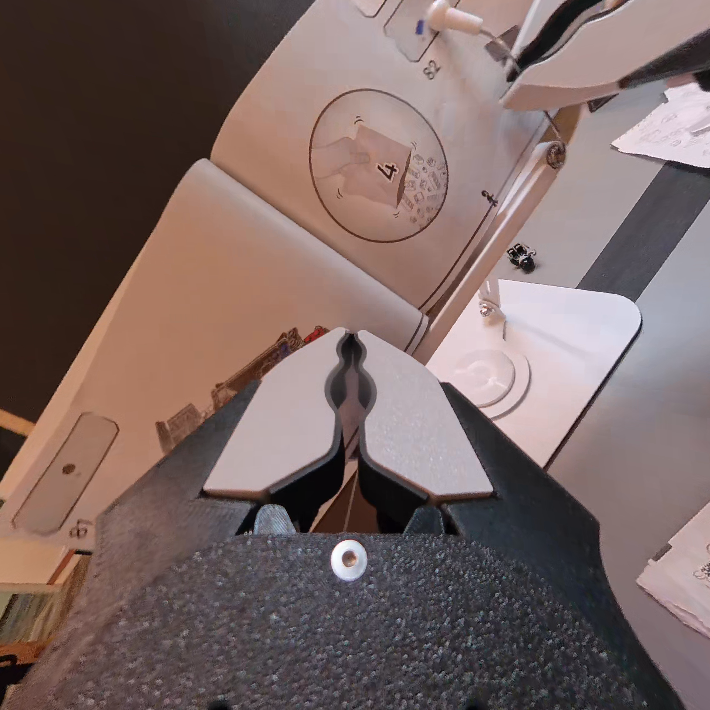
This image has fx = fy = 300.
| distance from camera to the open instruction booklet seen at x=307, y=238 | 136 mm |
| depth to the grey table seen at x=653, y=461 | 193 mm |
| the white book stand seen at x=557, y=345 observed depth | 264 mm |
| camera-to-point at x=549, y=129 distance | 157 mm |
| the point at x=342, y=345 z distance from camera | 117 mm |
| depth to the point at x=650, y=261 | 247 mm |
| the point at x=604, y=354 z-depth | 236 mm |
